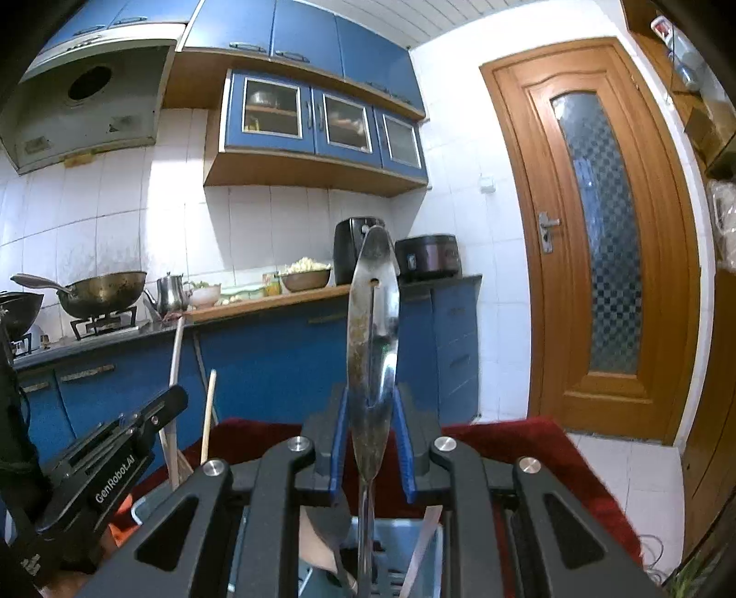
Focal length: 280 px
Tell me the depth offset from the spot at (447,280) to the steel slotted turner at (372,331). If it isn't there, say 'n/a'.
approx. -998 millimeters

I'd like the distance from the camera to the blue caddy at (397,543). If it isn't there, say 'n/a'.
approx. 119 millimeters

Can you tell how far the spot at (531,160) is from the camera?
approx. 976 millimeters

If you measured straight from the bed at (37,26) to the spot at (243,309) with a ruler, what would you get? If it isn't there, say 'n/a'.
n/a

